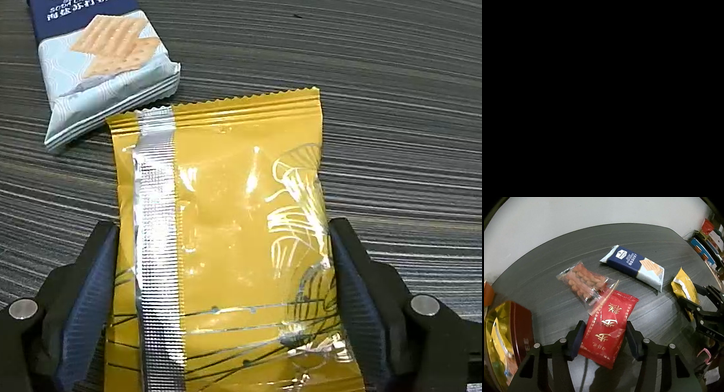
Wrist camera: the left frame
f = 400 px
(1) Which one is deeper in the image, the yellow packet at pixel [222, 257] or the table at pixel [481, 76]? Return JSON.
Solution: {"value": "table"}
(2) is the camera less than 7 centimetres away from the cracker pack at pixel [101, 56]
Return JSON.
Solution: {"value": false}
(3) Straight-line distance, the yellow packet at pixel [222, 257] to point [410, 359]? (in cm) Return JSON.
Solution: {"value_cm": 5.6}
(4) Distance from camera: which is greater, point [236, 337] or point [410, 359]? Return JSON.
Solution: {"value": "point [236, 337]"}
(5) What depth would a depth sensor at the camera report for point [238, 257]? (in cm) Return JSON.
Solution: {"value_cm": 10.8}
(6) Of the two, point [405, 205] and point [74, 293], which is closest to the camera? Return JSON.
Solution: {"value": "point [74, 293]"}
(7) Estimate the distance from the camera to point [1, 139]. (in cm) Return JSON.
Solution: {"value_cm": 15.0}
(8) Distance of point [197, 289] from the lens? (in cm) Return JSON.
Solution: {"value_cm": 10.5}
